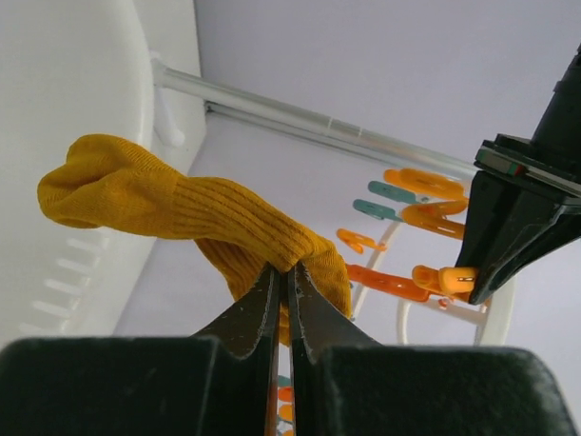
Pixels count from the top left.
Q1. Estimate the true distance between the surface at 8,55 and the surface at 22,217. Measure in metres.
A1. Best guess: 0.143 m.

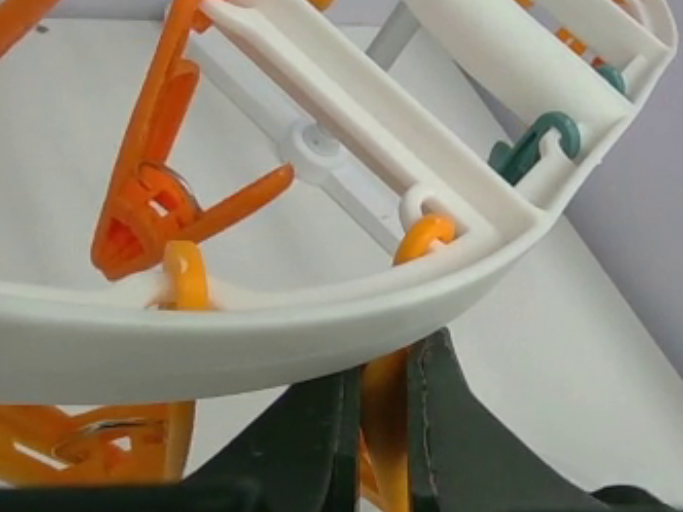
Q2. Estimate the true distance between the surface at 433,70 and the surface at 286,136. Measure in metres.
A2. Best guess: 0.302 m.

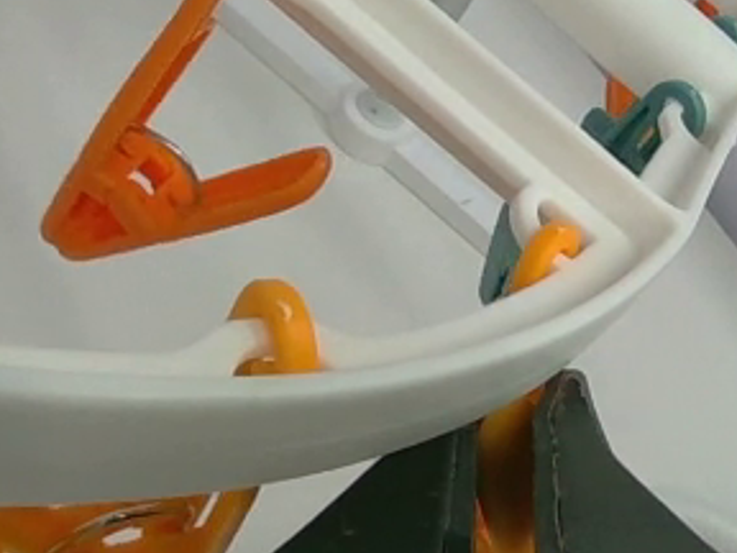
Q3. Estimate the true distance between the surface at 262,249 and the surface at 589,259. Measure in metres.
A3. Best guess: 0.497 m.

